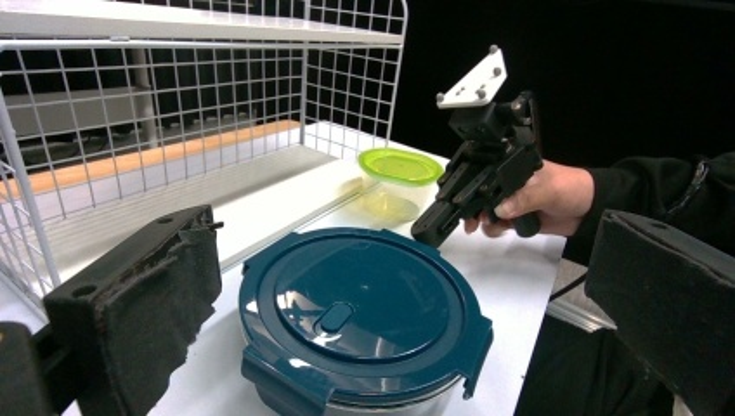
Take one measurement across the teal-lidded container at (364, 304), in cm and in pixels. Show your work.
Actual size ~ 14.4 cm
Opposite edges: (241, 321), (491, 321)
Size in the image = 491 - 241 = 250 px
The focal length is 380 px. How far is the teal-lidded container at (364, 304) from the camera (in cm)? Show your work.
Distance = focal length * actual size / size in the image = 380 * 14.4 / 250 = 21.9 cm
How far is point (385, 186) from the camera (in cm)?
42.7
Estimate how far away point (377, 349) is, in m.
0.20
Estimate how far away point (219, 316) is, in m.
0.29
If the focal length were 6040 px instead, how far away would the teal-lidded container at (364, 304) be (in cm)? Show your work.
Distance = focal length * actual size / size in the image = 6040 * 14.4 / 250 = 347.9 cm
